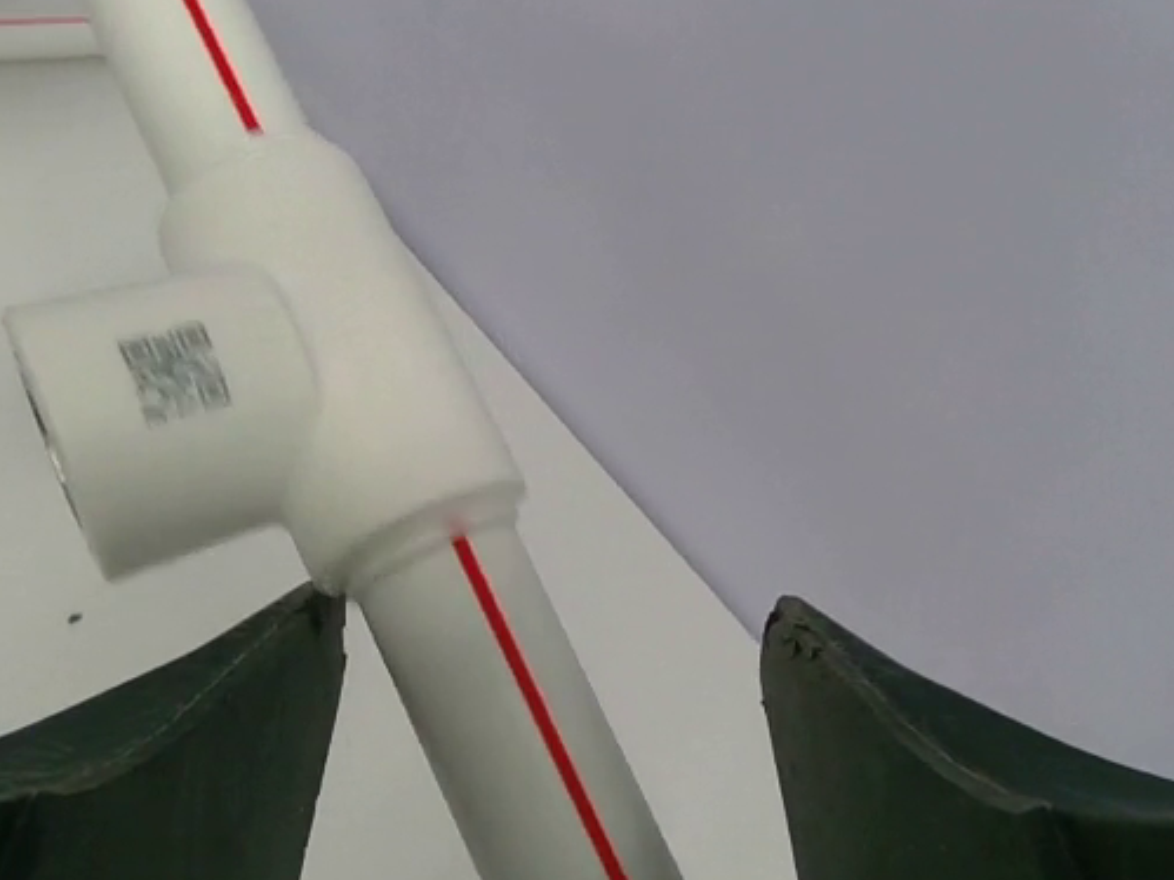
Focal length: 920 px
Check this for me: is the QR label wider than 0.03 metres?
no

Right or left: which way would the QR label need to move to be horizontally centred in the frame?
right

